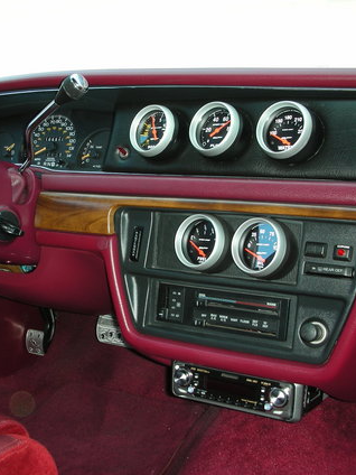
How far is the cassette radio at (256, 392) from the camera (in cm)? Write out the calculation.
Endpoints: (170, 374), (321, 402)
Real size ≈ 22.4 cm
Size in pixels = √((321 - 170)² + (402 - 374)²) = 154 px
Focal length ≈ 640 px
Depth = focal length · real size / size in pixels = 640 · 22.4 / 154 = 93.1 cm
